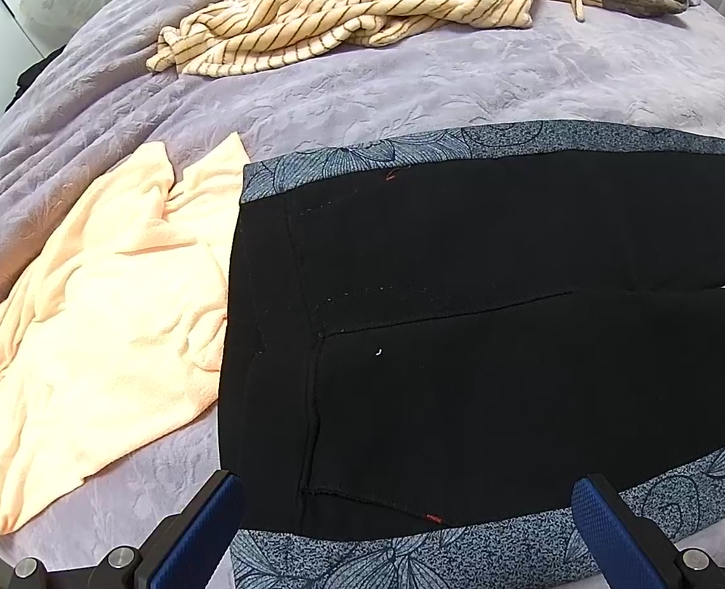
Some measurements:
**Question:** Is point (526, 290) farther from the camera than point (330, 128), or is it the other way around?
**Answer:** point (330, 128)

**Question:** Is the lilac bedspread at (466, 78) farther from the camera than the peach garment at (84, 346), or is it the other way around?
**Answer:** lilac bedspread

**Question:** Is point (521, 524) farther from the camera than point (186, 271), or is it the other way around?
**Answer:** point (186, 271)

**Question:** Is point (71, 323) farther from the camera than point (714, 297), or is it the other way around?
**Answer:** point (71, 323)

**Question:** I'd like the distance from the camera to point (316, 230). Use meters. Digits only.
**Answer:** 0.294

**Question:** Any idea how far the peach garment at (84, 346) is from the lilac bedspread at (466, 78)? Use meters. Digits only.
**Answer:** 0.435

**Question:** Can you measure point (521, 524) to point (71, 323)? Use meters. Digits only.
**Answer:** 0.412

